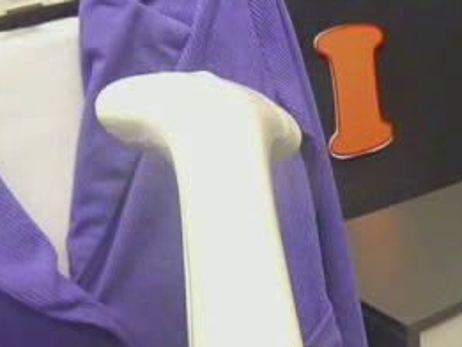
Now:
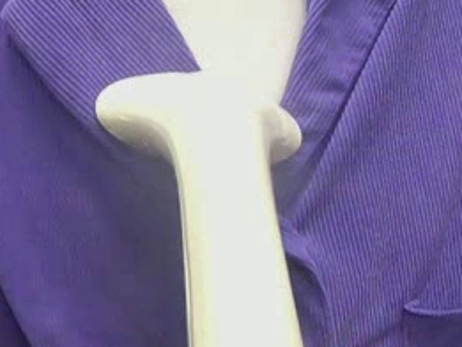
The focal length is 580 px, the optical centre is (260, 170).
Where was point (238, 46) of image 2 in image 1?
[28, 148]
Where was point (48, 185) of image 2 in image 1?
out of view
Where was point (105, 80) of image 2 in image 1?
out of view
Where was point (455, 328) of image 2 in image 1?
out of view
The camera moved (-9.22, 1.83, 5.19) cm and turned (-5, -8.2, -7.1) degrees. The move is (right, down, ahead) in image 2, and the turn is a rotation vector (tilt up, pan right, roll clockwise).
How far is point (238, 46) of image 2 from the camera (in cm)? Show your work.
Same point in image 1: (28, 148)
Lens distortion: too large to triangulate
Estimated depth ≈ 37.1 cm
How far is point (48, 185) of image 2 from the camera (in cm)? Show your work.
Same point in image 1: out of view, so can't triangulate
Estimated depth ≈ 34.4 cm
